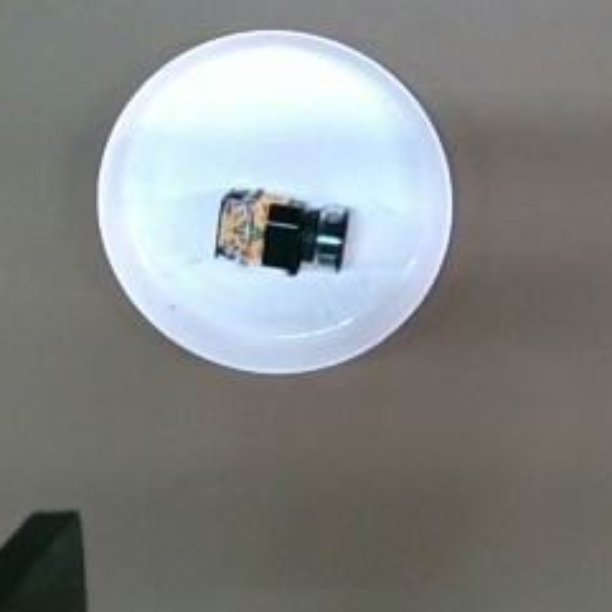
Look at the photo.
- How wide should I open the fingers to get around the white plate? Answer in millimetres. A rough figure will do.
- 185 millimetres
